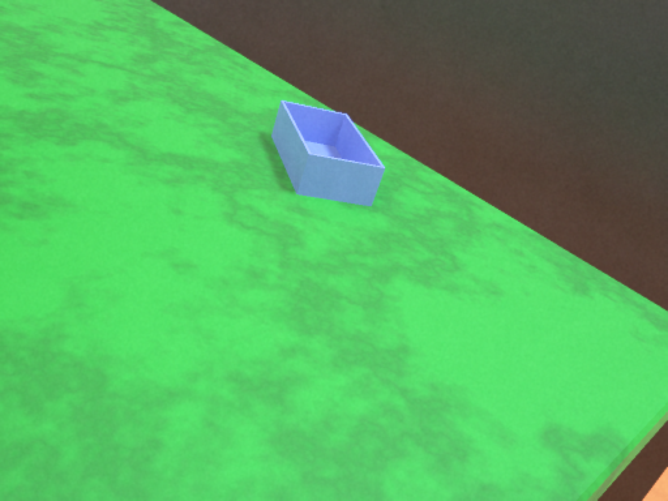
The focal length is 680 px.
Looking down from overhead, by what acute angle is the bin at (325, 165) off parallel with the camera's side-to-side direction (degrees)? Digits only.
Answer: 75
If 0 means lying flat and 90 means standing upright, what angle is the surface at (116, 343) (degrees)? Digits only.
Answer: 0
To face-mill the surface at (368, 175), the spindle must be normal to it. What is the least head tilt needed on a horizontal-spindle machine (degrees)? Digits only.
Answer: 0
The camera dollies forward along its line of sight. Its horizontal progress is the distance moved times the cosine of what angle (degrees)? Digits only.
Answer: 27
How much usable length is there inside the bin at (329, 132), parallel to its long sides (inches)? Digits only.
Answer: 3
